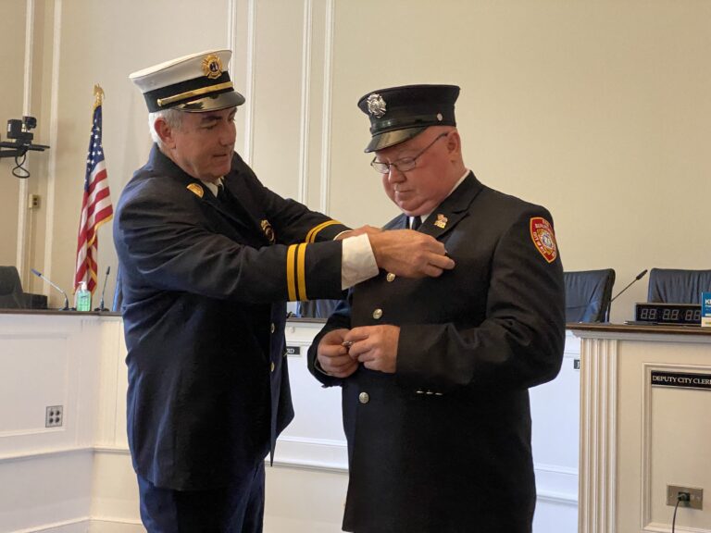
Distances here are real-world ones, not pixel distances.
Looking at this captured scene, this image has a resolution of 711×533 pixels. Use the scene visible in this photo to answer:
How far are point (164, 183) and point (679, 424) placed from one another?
1712 millimetres

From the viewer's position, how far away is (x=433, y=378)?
146 centimetres

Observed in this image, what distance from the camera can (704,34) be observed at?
533cm

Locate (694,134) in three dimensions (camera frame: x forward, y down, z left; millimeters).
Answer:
(5332, -835, -2149)

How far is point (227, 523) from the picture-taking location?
5.91 ft

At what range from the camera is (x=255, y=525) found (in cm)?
195

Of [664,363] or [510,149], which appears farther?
[510,149]

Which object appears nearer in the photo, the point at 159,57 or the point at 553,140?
the point at 553,140

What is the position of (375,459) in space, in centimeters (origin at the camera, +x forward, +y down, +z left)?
(162, 37, -4)

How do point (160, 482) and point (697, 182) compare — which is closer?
point (160, 482)

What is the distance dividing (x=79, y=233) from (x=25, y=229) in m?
1.04

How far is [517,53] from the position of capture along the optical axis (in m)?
5.87

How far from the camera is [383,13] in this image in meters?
6.34

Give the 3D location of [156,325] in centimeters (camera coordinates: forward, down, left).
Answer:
(180, 13, 43)

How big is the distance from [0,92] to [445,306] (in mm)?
6786

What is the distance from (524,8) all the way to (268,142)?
7.20 ft

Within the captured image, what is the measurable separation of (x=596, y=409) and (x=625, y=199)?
312 cm

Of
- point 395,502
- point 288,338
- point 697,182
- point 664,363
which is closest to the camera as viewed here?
point 395,502

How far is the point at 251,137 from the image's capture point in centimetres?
674

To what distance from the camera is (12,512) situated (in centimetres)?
392

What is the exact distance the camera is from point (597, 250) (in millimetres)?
5543

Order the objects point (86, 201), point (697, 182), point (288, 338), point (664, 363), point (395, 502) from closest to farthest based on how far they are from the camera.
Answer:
point (395, 502) → point (664, 363) → point (288, 338) → point (697, 182) → point (86, 201)

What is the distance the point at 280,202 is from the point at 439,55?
4304 millimetres
